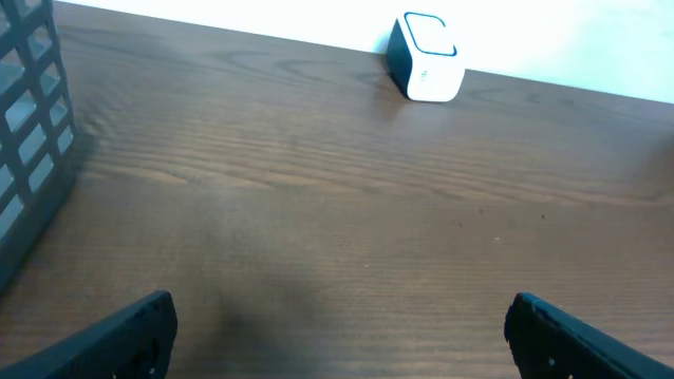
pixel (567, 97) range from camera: 0.659 metres
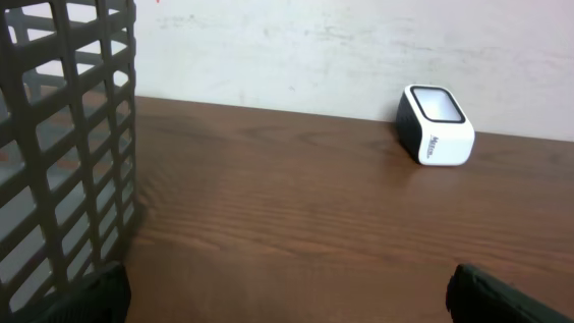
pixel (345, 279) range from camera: 0.306 metres
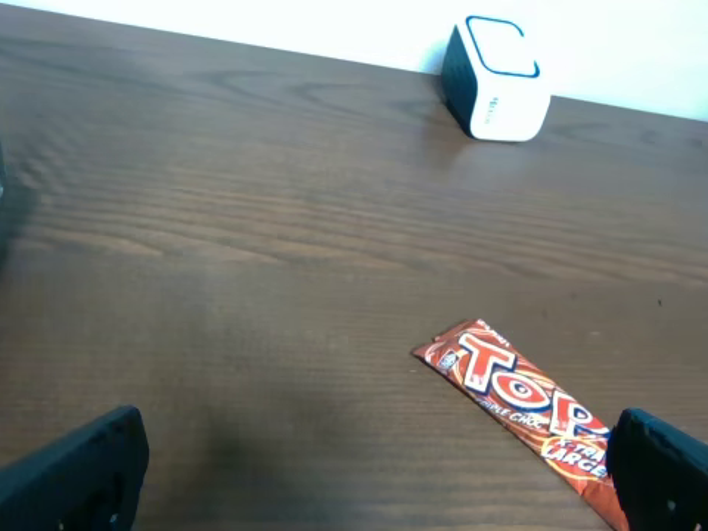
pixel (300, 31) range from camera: 0.554 metres
